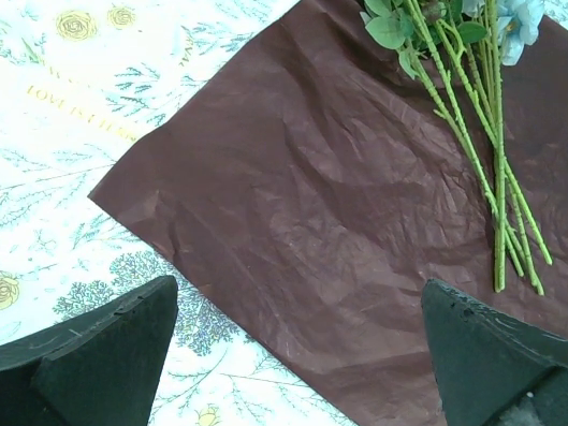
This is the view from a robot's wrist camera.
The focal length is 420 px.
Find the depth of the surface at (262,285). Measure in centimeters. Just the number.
36.1
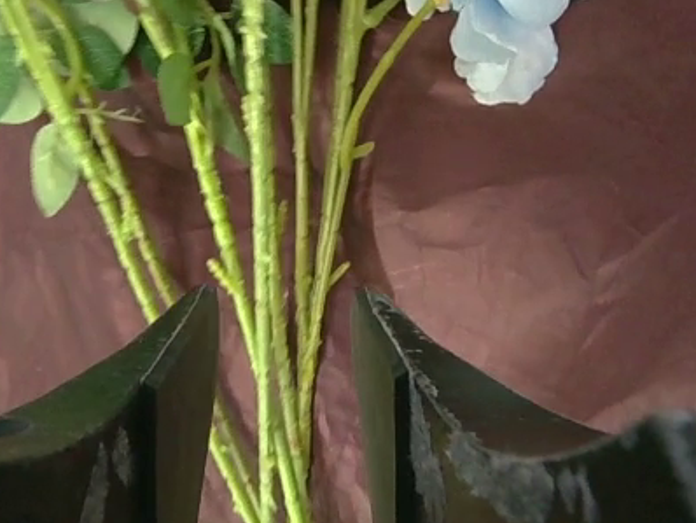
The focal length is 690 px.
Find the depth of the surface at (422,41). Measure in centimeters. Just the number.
21.4
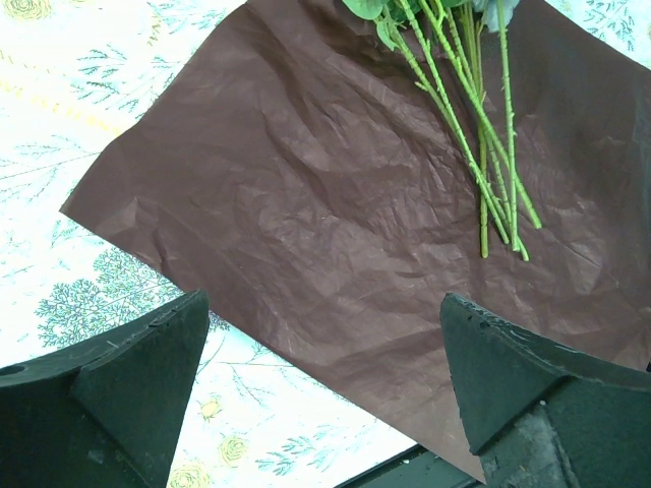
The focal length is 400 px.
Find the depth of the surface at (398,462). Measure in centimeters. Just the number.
34.6
